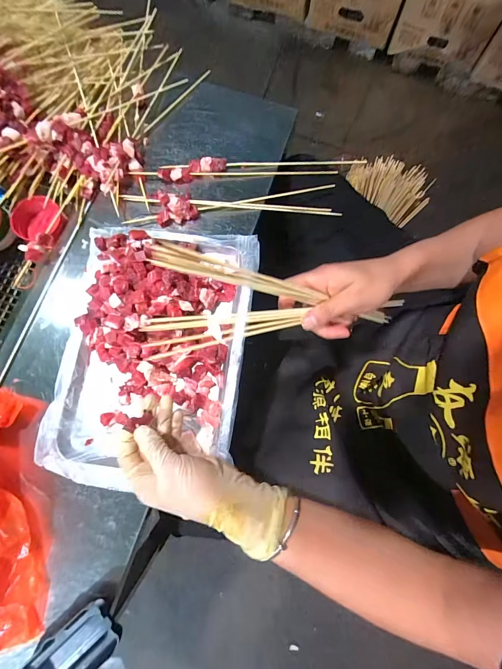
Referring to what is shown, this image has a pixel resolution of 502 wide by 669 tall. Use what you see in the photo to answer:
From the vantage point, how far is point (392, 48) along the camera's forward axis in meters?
1.128

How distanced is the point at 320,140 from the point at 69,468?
5.434 ft

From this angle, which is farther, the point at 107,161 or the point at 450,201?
the point at 450,201

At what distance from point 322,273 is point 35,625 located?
47.4 cm

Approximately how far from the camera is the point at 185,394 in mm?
372

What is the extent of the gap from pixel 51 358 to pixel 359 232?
0.497m

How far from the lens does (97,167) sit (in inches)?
16.33

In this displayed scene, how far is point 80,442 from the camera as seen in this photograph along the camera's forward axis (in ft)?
1.199

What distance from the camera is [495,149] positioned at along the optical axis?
47.78 inches

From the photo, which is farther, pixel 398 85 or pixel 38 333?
pixel 398 85

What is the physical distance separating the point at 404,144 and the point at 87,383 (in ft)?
4.996

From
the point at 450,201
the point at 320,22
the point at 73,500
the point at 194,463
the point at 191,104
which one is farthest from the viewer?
the point at 450,201

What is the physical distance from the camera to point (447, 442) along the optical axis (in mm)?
307

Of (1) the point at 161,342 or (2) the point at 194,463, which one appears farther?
(1) the point at 161,342

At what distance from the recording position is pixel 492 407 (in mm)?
245

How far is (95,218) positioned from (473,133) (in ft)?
4.776

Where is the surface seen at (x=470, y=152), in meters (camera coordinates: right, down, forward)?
(0.871, -0.720, 1.248)

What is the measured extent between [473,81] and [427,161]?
27.4 centimetres

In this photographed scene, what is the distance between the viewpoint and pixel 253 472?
0.446 metres

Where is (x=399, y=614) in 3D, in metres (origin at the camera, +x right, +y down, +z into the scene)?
(0.122, 0.229, 0.258)

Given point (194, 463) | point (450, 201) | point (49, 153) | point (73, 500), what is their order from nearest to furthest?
point (194, 463), point (73, 500), point (49, 153), point (450, 201)

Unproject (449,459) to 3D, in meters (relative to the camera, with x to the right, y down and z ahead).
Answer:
(0.193, 0.121, 0.306)

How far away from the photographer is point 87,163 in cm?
42.4
